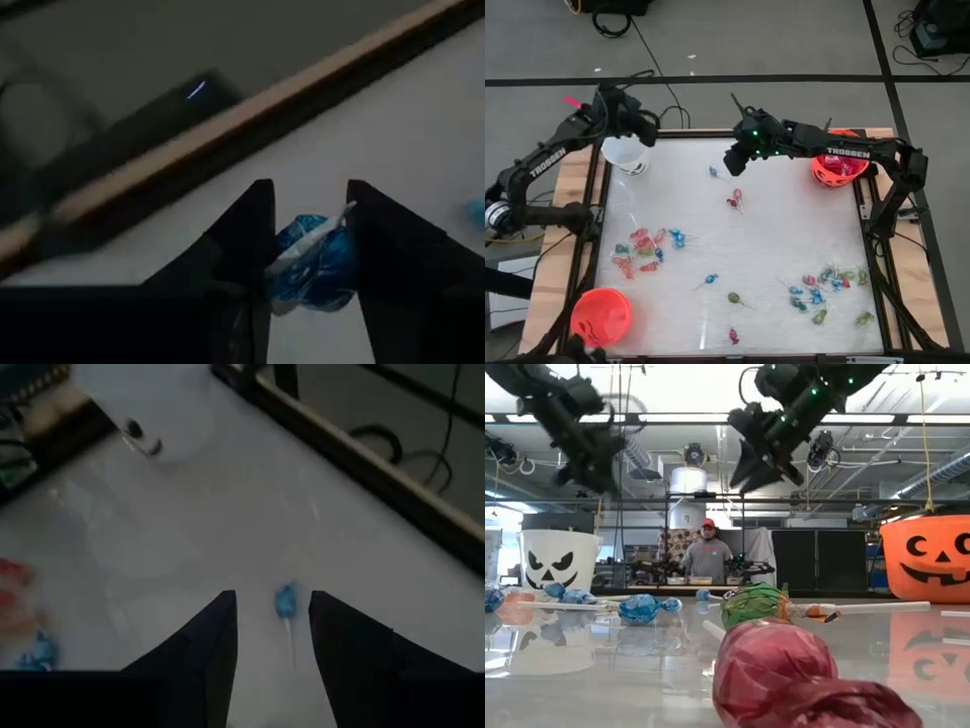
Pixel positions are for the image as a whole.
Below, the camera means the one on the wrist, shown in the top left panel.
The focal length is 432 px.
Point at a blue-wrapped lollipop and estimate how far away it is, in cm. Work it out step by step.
Position in the image: (313, 265)
Edge pixels: (309, 215), (311, 308)
Span in the image = sqrt((311 - 309)**2 + (308 - 215)**2) = 93 px
Real span ~ 1.9 cm
Distance = focal length * real span / span in the image = 432 * 1.9 / 93 = 8.8 cm
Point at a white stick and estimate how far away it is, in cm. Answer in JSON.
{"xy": [307, 238], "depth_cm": 8.8}
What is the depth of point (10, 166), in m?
1.13
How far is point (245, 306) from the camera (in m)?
0.05
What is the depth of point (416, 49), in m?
0.39
